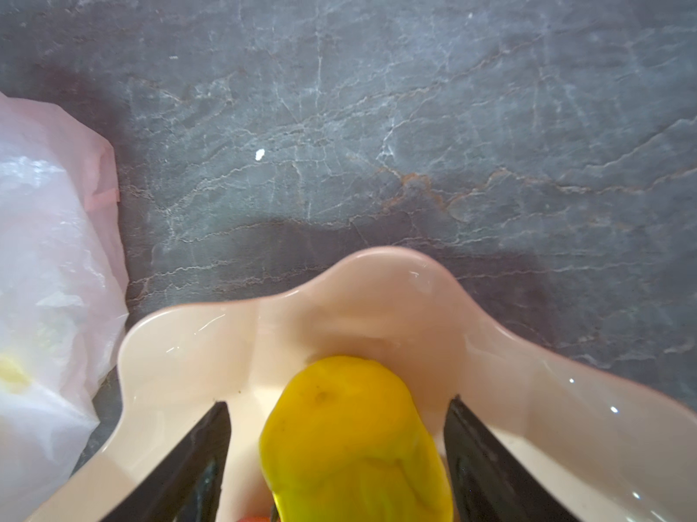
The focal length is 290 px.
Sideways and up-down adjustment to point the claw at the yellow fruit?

right 0.6 cm / down 0.1 cm

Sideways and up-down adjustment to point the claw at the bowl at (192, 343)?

left 5.3 cm / up 0.7 cm

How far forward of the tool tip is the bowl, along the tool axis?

2.7 cm

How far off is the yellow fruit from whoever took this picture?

8.9 cm

